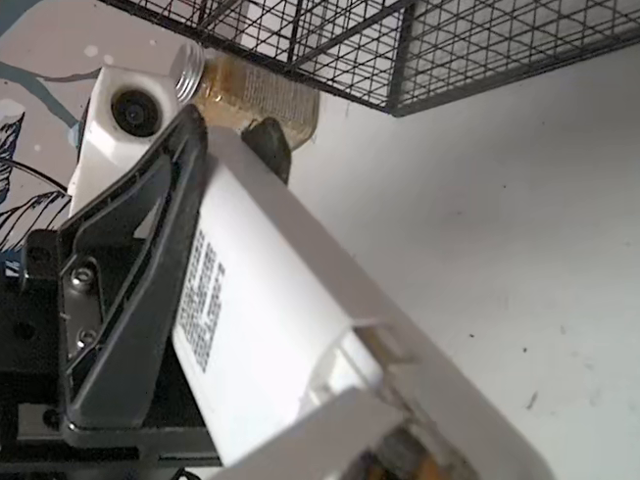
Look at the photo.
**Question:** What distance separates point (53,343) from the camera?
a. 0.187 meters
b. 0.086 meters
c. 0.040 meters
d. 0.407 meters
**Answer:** a. 0.187 meters

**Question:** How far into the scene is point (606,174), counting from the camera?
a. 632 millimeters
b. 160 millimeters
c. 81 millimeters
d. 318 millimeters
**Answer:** d. 318 millimeters

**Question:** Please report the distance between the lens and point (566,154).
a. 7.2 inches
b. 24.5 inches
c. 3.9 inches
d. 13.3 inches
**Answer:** d. 13.3 inches

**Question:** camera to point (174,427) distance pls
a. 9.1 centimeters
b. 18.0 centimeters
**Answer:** b. 18.0 centimeters

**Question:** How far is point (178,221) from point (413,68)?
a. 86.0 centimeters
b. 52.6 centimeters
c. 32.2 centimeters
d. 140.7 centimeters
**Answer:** c. 32.2 centimeters

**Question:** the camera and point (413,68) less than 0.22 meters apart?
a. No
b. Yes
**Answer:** a. No

